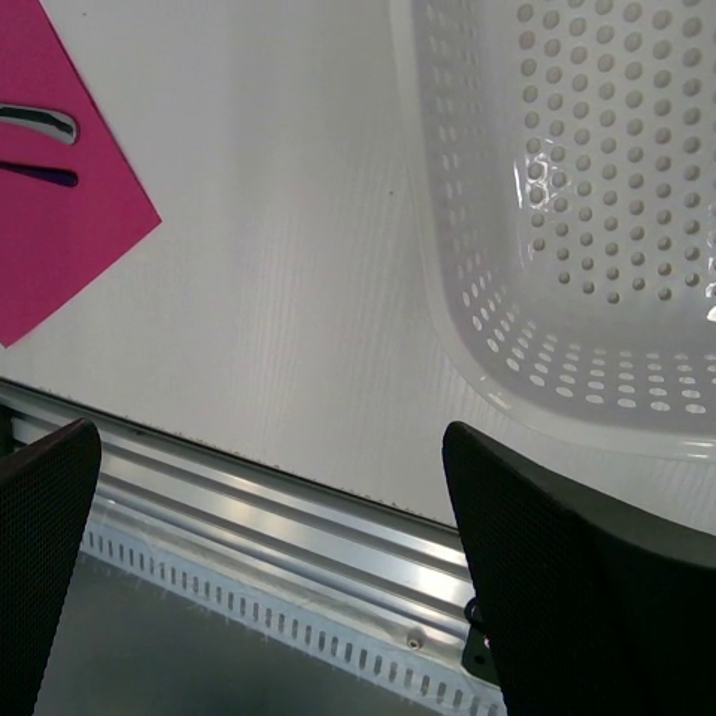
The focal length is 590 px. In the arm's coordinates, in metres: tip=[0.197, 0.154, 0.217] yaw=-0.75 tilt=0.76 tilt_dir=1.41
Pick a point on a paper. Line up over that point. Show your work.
Paper: at (32, 239)
Going straight down, the gripper lands at: (446, 304)
Offset right in the picture ~ -0.319 m
Offset up in the picture ~ 0.025 m
Picture right, in the arm's axes = (cos(yaw), sin(yaw)) = (cos(-0.75), sin(-0.75)) = (0.732, -0.682)
Picture up, in the arm's axes = (-sin(yaw), cos(yaw)) = (0.682, 0.732)
Move = offset right * picture right + offset up * picture up = -0.319 * (0.732, -0.682) + 0.025 * (0.682, 0.732) = (-0.216, 0.236) m
New position = tip + move = (0.197, 0.154) + (-0.216, 0.236) = (-0.019, 0.390) m
Length of the move = sqrt((-0.216)**2 + 0.236**2) = 0.320 m
Lined up to begin with (within 0.02 m)? 0.320 >= 0.02, so no
